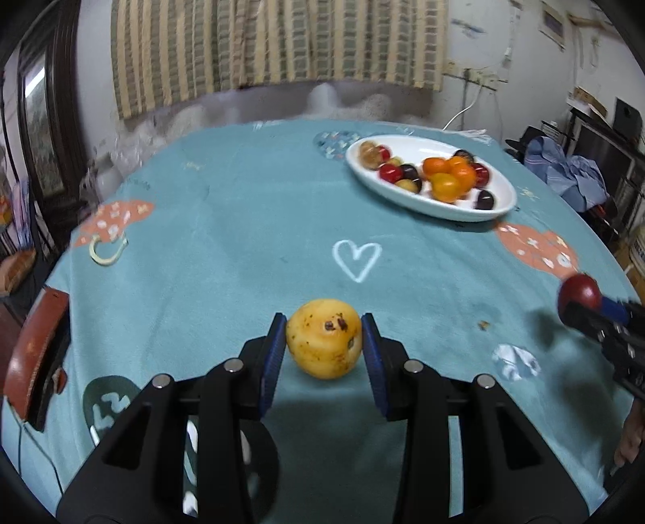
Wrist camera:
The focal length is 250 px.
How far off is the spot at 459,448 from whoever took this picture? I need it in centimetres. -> Approx. 9.8 centimetres.
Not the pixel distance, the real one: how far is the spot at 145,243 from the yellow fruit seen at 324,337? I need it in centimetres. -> Approx. 23.9 centimetres.
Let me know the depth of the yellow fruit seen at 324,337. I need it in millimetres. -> Approx. 101 millimetres.
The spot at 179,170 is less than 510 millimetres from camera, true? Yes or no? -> Yes.
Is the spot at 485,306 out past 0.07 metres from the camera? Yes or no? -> Yes.
